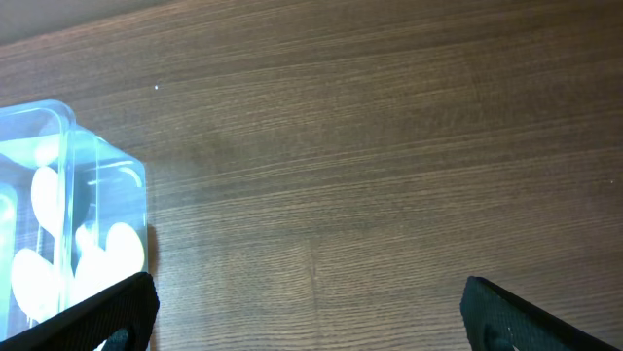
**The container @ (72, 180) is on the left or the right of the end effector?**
Left

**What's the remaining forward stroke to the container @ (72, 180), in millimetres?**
111 millimetres

